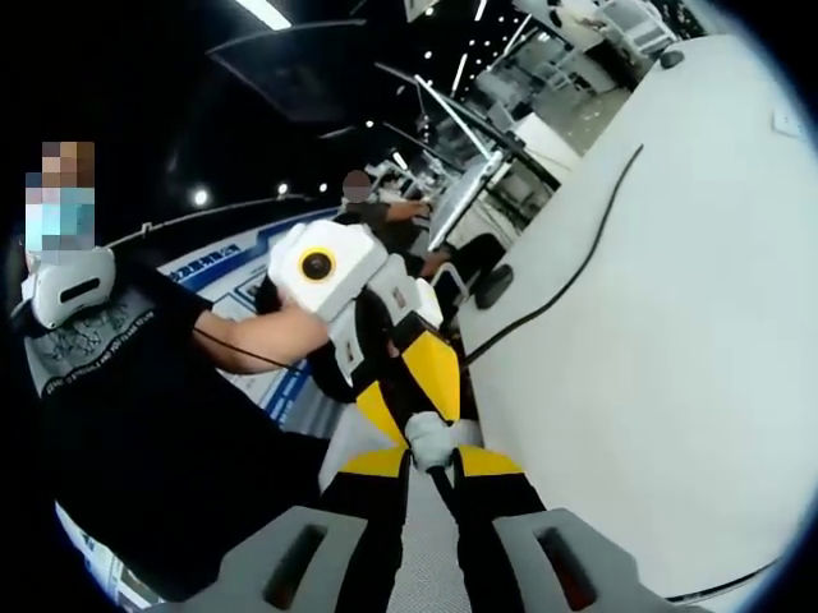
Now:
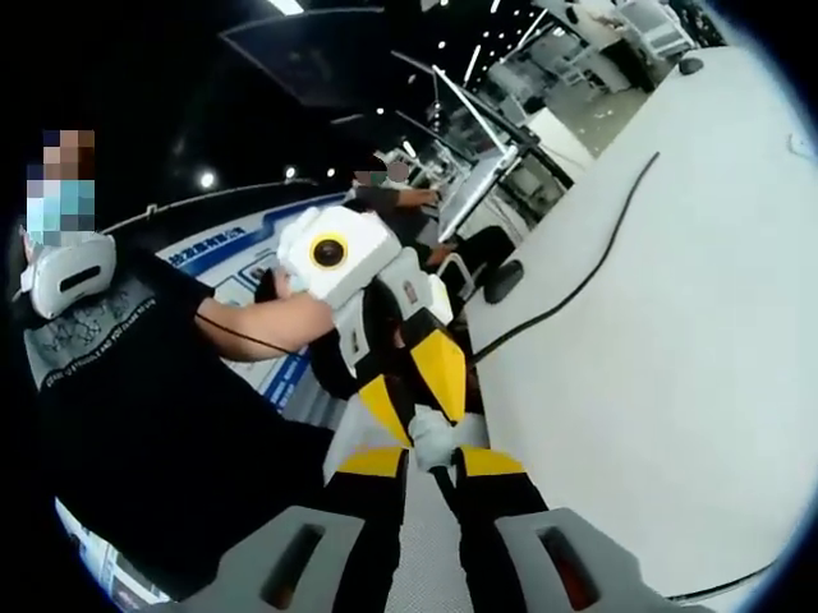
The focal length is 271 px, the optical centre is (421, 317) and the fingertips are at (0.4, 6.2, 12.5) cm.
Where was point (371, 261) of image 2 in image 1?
[359, 271]
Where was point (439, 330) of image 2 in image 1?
[428, 331]
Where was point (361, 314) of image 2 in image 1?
[353, 325]
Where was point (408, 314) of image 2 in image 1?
[397, 319]
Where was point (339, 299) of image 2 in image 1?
[331, 311]
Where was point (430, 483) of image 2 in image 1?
[427, 483]
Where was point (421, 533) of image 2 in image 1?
[420, 534]
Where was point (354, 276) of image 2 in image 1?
[344, 287]
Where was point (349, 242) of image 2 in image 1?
[336, 254]
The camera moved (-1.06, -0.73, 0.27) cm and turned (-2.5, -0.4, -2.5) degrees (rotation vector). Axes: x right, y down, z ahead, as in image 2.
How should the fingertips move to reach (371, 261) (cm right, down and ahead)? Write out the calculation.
Match in image 1: (359, 271)
Lens distortion: small
Corrected for the turn = (359, 271) rotated by (2.5, 0.4, 2.5) degrees = (363, 256)
Shift in x = 363 - 371 = -8 px, too small to triangulate
Depth ≈ 18.3 cm
Right of the camera ≈ -3.5 cm
Down from the camera ≈ -3.9 cm
From the fingertips = (right, down, depth) - fingertips = (-3.5, -3.9, 18.3) - (0.4, 6.2, 12.5) = (-3.9, -10.1, 5.8) cm
If I closed now, would that point be between the fingertips? no
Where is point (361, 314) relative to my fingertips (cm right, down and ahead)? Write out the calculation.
Match in image 1: (353, 325)
Lens distortion: small
Corrected for the turn = (353, 325) rotated by (2.5, 0.4, 2.5) degrees = (355, 310)
Shift in x = 355 - 361 = -6 px, too small to triangulate
Depth ≈ 18.7 cm
Right of the camera ≈ -4.3 cm
Down from the camera ≈ -0.2 cm
From the fingertips = (right, down, depth) - fingertips = (-4.3, -0.2, 18.7) - (0.4, 6.2, 12.5) = (-4.7, -6.4, 6.2) cm
If I closed now, would that point be between the fingertips? no
